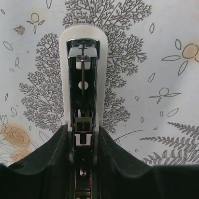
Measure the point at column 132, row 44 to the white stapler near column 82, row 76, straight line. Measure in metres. approximately 0.042 m
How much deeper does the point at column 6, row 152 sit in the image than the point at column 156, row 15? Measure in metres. approximately 0.086 m
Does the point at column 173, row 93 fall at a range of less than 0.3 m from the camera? yes
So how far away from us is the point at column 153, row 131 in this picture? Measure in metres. approximately 0.161 m
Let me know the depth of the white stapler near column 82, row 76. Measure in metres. approximately 0.102 m
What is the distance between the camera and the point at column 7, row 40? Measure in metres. approximately 0.126 m
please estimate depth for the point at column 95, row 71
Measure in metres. approximately 0.105 m
